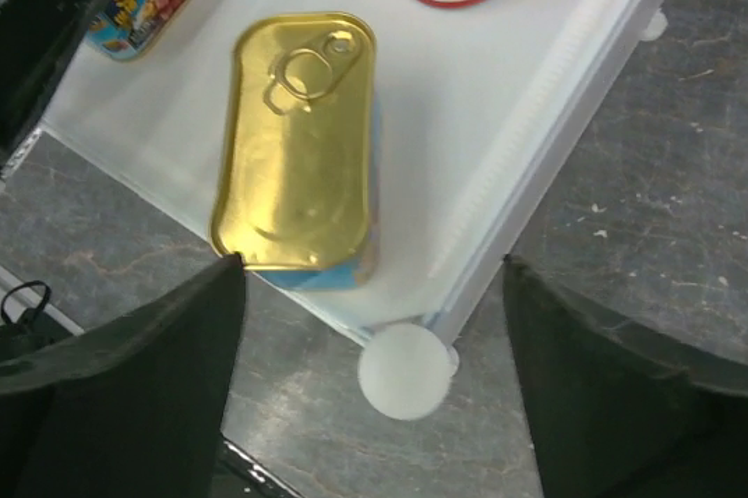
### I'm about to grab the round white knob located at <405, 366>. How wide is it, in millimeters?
approx. 35 millimeters

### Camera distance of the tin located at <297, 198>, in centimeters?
approx. 18.6 centimeters

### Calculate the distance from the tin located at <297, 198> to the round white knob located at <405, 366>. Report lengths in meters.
approx. 0.077 meters

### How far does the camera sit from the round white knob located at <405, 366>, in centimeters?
approx. 20.8 centimeters

